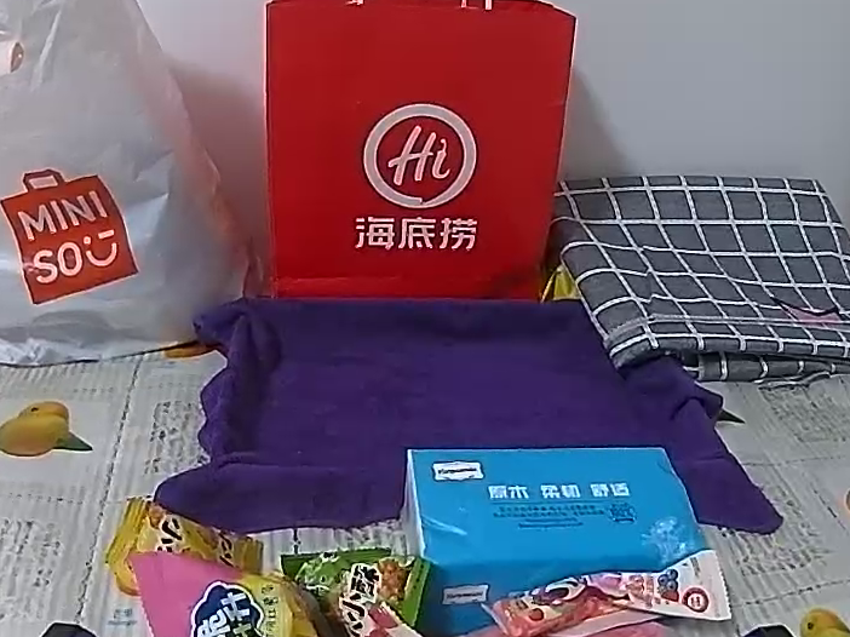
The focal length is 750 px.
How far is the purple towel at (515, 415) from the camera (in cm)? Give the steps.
Actual size ~ 34.9 cm
Edges: (205, 415), (712, 416)
Size in pixels = sqrt((712 - 205)**2 + (416 - 415)**2) = 507 px
Distance = focal length * actual size / size in pixels = 750 * 34.9 / 507 = 51.6 cm
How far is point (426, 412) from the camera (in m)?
0.532
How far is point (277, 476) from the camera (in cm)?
42.5
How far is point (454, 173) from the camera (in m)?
0.548
